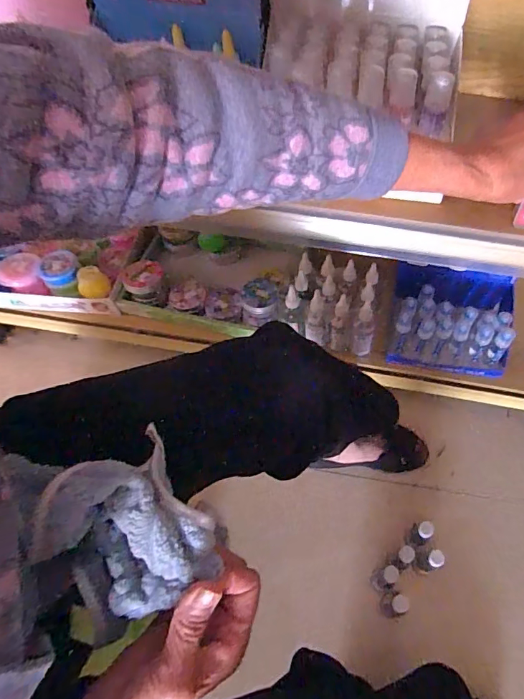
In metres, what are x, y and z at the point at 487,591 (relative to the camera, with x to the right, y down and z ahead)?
(0.384, 0.402, 0.717)

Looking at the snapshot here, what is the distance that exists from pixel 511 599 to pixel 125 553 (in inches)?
26.58

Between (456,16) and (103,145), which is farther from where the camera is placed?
(456,16)

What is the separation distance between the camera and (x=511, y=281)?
67.1cm

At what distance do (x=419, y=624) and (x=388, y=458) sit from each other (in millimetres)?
257

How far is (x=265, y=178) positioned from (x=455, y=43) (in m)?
0.358

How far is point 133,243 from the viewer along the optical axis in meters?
0.887

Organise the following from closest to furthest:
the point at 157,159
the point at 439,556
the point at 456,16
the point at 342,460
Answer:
the point at 157,159
the point at 456,16
the point at 439,556
the point at 342,460

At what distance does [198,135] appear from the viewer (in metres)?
0.244

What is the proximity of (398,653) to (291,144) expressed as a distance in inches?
29.28

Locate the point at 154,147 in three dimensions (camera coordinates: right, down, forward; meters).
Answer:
(-0.051, -0.105, 0.230)

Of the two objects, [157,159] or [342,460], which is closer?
[157,159]

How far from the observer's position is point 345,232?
48.4cm

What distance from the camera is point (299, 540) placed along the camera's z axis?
84.6cm

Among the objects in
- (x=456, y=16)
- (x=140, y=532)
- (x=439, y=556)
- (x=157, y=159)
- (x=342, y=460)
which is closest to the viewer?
(x=157, y=159)

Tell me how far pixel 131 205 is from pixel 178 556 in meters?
0.222

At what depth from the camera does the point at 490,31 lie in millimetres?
494

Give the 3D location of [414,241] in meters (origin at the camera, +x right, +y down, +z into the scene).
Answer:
(0.177, -0.125, 0.468)

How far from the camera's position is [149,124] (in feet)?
0.745

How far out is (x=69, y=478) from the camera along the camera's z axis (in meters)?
0.329

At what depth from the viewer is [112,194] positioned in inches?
9.16

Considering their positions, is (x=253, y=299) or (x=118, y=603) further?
(x=253, y=299)

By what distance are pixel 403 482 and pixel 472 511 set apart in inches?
5.31
